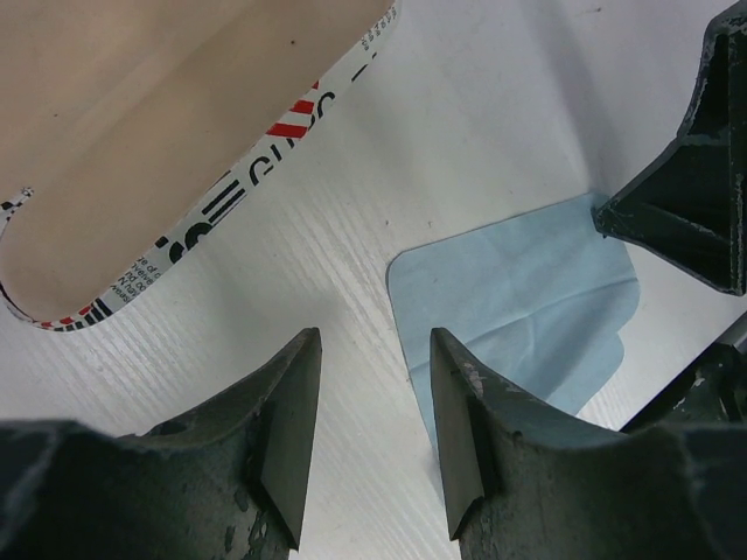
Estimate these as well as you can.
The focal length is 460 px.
tool tip to the light blue cloth at pixel (538,292) = 12 cm.
